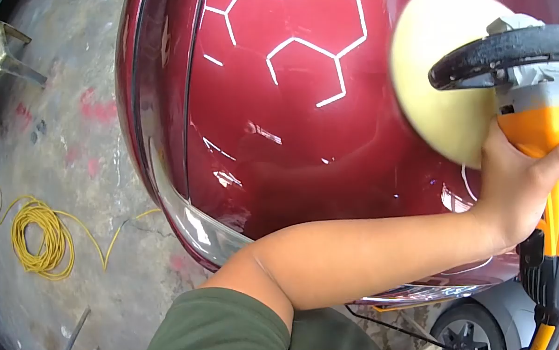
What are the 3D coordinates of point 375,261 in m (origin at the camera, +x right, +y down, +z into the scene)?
(0.084, 0.076, 0.234)

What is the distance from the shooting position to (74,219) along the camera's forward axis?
113.9cm

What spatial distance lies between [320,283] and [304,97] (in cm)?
36.7

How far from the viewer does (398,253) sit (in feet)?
0.740

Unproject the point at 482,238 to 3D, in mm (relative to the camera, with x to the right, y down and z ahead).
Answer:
(165, 50, 188)

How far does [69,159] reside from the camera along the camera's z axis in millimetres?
1153

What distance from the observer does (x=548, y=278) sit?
0.508 feet

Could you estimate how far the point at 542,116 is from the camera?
143 millimetres

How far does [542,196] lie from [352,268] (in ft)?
0.580

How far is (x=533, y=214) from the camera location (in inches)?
6.03

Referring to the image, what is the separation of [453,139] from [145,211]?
132.6 cm

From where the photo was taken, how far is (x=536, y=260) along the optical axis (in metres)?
0.168

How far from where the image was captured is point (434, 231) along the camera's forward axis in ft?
0.705

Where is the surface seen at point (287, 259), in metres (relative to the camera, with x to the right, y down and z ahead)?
(0.006, 0.080, 0.266)

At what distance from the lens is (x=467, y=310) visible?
1.391m
